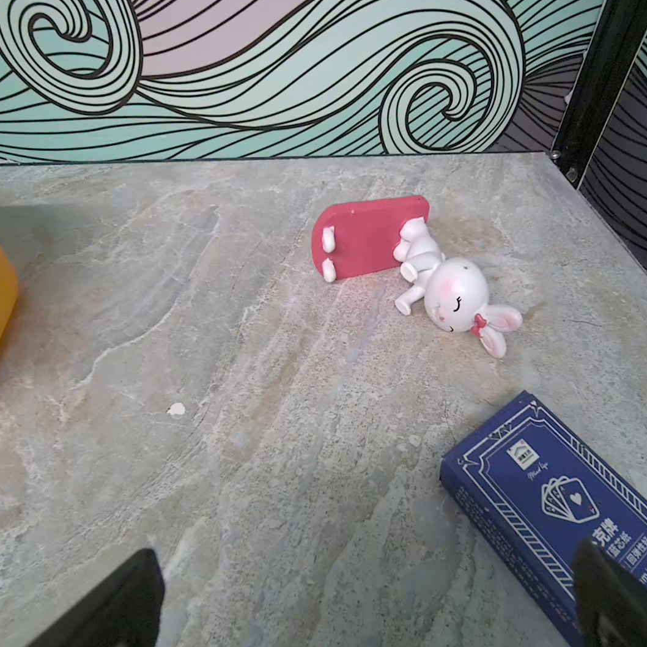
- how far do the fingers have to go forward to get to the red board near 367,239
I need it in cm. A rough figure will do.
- 21 cm
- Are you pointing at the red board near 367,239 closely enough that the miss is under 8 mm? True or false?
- false
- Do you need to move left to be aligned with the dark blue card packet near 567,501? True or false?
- false
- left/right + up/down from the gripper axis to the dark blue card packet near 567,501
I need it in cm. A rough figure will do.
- right 9 cm, then down 5 cm
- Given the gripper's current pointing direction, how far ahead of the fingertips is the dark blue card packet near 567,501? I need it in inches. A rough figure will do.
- 3 in
